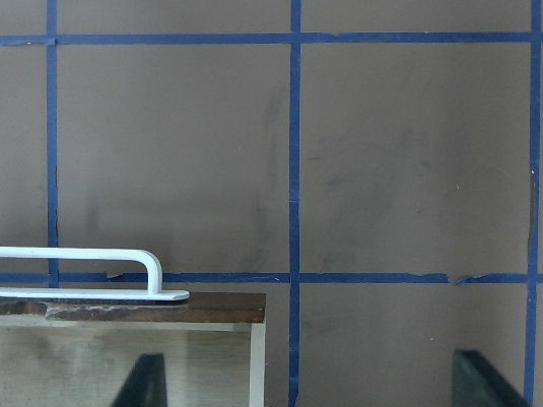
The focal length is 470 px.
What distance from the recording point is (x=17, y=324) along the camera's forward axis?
337 millimetres

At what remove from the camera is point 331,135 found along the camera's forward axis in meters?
0.469

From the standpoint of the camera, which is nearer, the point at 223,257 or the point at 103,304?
the point at 103,304

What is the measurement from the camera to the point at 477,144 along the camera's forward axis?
0.468m

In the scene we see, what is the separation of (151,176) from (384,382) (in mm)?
317

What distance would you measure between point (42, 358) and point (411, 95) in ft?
1.325

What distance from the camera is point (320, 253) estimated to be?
47.8cm

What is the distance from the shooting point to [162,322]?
11.94 inches

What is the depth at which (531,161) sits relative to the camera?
46.9 cm

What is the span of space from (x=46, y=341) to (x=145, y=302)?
4.45 inches

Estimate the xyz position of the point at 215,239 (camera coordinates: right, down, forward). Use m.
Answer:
(-0.057, 0.036, 0.478)

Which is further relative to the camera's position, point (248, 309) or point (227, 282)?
point (227, 282)

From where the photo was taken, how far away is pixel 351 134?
46.9cm

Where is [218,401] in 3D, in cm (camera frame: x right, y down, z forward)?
(-4.1, 15.3, 36.8)

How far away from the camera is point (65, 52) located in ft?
1.529

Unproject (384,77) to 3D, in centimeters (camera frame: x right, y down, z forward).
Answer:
(11.3, -12.6, 46.4)

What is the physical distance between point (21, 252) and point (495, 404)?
0.317 m

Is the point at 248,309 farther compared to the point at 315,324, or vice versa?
the point at 315,324

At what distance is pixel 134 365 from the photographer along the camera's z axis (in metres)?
0.370

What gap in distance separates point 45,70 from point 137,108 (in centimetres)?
10.0

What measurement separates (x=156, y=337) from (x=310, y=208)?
193 millimetres
